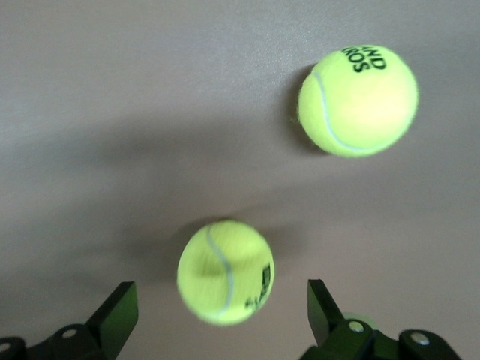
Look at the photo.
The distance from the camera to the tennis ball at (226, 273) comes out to 18 centimetres.
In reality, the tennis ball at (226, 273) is 7 centimetres wide.
